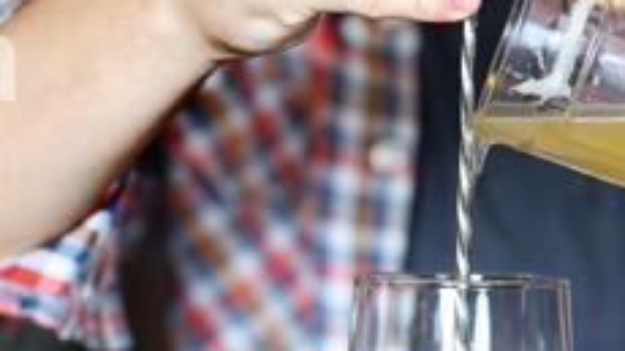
How long is it, the glass rim @ (457, 284)?
0.08 m.
Depth of the glass rim @ (457, 284) from the viewer?
1.28 m.
